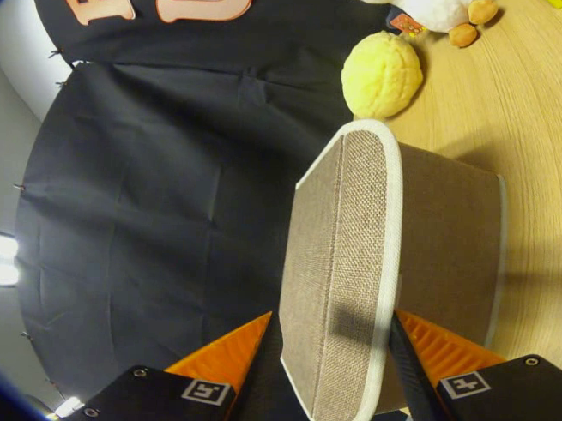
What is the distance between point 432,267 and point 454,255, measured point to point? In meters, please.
Around 0.027 meters, point to point.
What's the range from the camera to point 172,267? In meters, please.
I'd estimate 0.921 meters.
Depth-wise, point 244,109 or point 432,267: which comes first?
Point 432,267 is nearer.
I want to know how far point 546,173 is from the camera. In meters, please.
Its depth is about 0.166 meters.
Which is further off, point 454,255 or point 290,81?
My answer is point 290,81.
